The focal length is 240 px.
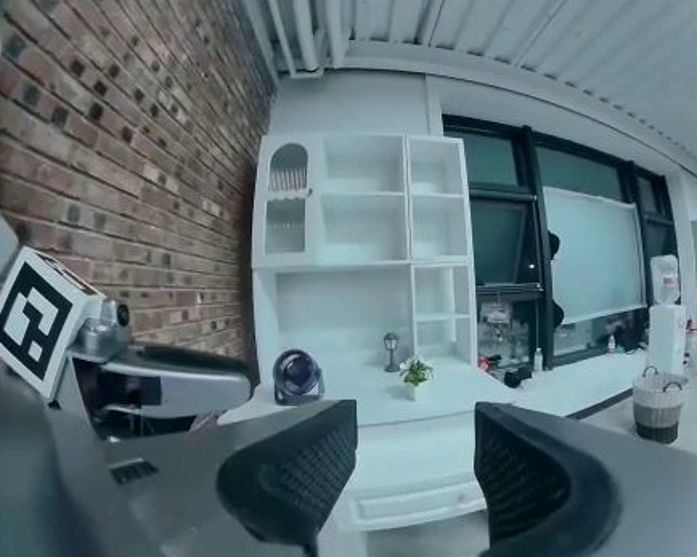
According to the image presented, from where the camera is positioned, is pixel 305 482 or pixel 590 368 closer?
pixel 305 482

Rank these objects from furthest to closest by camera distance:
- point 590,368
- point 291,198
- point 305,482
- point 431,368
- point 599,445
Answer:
point 590,368 > point 291,198 > point 431,368 > point 305,482 > point 599,445

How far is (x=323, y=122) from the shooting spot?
1470mm

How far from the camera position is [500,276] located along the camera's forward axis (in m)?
1.69

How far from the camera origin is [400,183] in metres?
1.13

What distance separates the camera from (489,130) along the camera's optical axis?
1.70 meters

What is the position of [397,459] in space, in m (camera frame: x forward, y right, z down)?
(0.618, 0.119, 0.546)

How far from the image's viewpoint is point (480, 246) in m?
1.71

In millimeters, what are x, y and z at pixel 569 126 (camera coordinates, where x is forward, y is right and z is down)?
(1427, 1913, -1478)

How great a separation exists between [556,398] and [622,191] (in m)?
2.53

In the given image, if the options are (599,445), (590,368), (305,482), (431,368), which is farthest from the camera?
(590,368)

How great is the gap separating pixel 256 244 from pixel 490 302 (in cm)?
154.7

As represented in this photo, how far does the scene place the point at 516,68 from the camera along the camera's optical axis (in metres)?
1.28

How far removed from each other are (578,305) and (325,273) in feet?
7.09

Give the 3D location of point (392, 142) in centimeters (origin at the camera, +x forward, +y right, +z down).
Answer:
(113.2, 19.4, -69.2)

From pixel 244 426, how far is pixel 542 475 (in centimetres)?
8.8

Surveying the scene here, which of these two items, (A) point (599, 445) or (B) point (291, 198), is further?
(B) point (291, 198)

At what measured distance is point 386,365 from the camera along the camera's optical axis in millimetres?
1221

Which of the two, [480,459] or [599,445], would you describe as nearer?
[599,445]

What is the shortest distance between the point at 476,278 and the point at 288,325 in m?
1.38

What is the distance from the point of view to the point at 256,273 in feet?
3.66

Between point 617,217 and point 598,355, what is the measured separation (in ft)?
5.00

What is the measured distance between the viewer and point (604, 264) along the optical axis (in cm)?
152.1
